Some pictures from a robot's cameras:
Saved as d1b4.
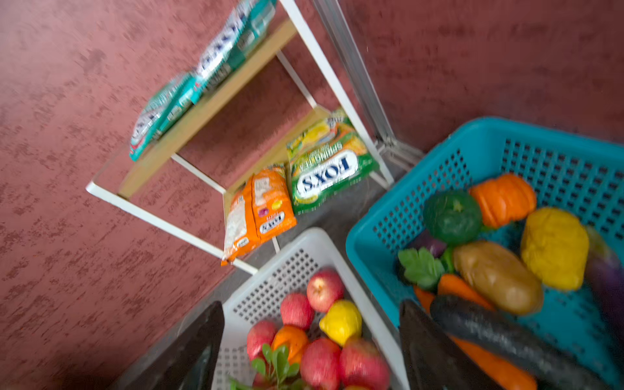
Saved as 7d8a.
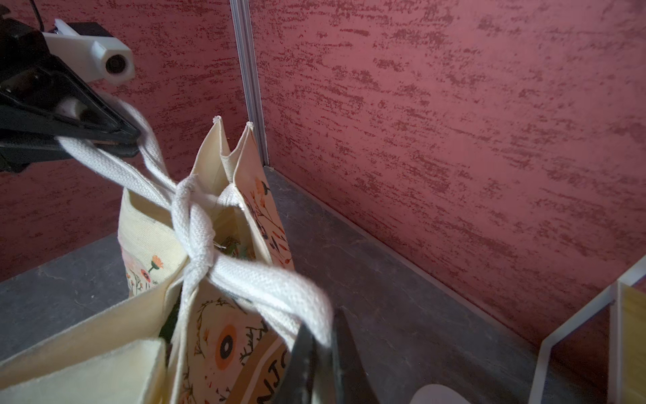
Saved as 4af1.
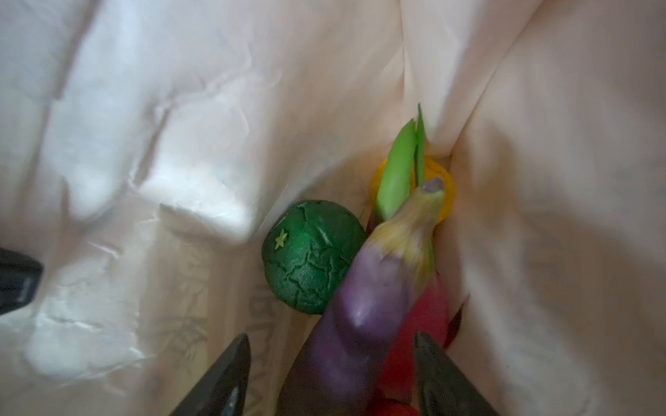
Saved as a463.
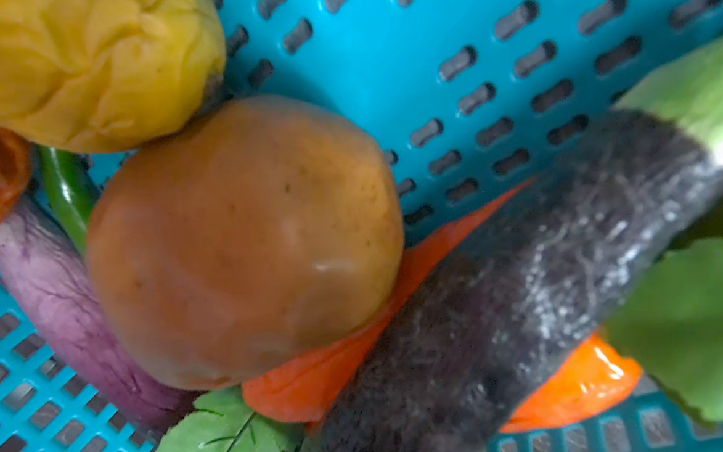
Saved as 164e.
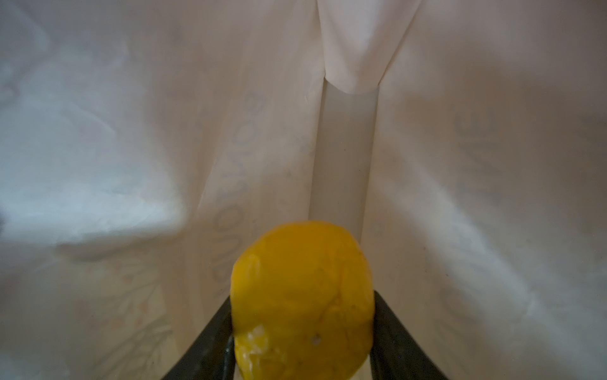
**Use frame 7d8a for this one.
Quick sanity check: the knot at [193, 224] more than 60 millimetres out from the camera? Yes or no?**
Yes.

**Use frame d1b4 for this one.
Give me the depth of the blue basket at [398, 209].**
324 millimetres.

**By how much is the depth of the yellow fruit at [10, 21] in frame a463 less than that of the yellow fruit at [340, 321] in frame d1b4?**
231 millimetres.

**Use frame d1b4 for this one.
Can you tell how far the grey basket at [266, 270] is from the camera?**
374 millimetres.

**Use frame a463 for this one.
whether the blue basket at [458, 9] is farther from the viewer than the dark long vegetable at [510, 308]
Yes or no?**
Yes.

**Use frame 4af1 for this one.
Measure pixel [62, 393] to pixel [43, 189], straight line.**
62 millimetres.

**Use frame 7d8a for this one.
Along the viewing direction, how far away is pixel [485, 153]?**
328 millimetres.

